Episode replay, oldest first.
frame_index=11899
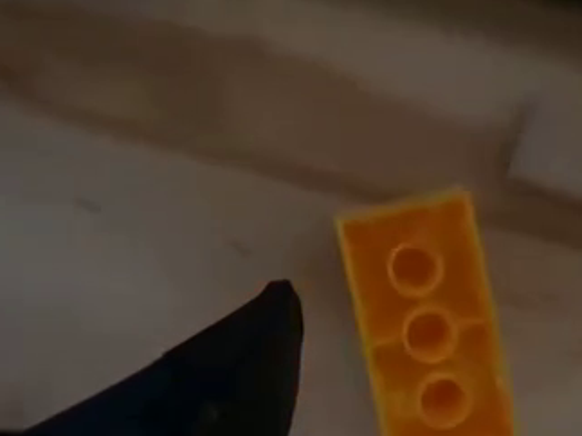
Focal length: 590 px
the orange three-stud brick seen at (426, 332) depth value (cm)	13.9
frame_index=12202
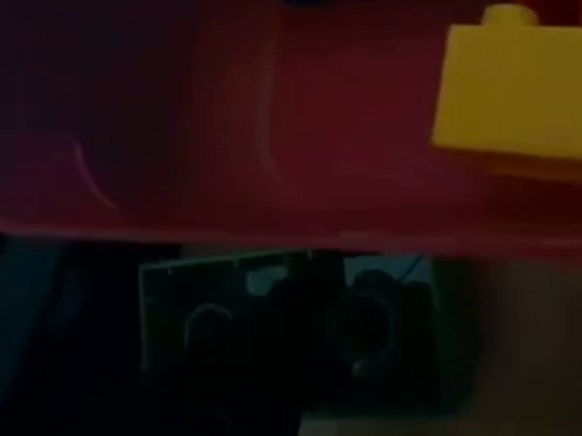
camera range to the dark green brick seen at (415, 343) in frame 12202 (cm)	10.8
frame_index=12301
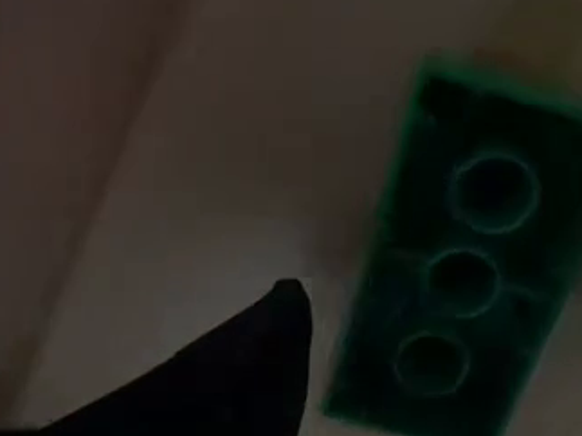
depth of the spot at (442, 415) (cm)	12.5
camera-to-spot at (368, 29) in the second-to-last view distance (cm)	12.2
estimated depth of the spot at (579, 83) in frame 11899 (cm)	15.0
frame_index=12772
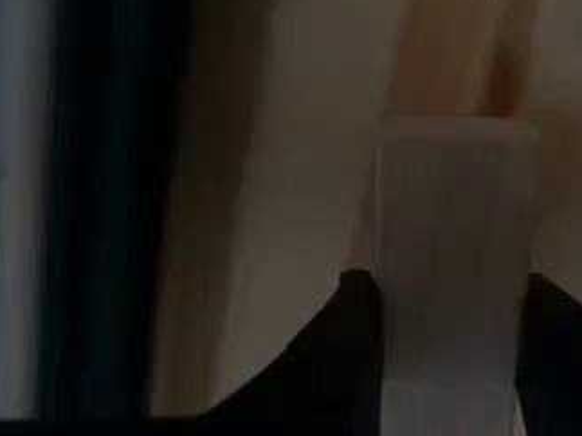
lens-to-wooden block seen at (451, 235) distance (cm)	9.0
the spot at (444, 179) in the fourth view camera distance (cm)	8.9
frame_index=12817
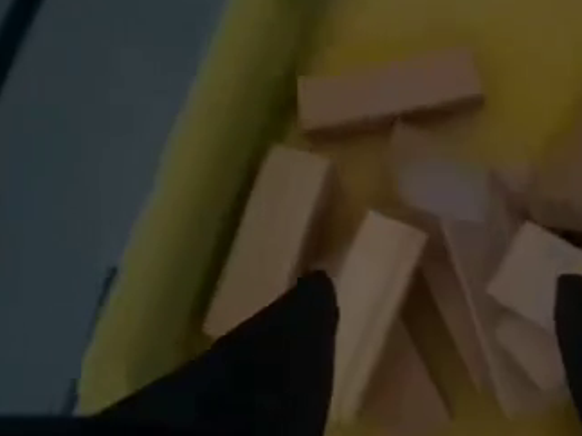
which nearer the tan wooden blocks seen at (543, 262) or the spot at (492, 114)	tan wooden blocks seen at (543, 262)
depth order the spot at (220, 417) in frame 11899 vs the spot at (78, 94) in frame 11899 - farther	spot at (78, 94) in frame 11899
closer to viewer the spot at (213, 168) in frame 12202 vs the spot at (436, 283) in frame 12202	spot at (436, 283) in frame 12202
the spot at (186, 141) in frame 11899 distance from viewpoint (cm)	16.4
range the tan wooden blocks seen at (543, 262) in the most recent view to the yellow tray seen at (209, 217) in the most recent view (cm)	12.3
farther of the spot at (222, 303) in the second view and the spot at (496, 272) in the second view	spot at (222, 303) in the second view
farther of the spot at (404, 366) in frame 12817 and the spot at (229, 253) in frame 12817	spot at (229, 253) in frame 12817
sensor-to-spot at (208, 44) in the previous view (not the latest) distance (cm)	11.9
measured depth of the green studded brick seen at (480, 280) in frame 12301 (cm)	11.2
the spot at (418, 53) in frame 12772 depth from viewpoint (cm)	11.0
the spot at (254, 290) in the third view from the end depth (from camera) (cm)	13.3
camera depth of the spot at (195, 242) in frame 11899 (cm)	16.5
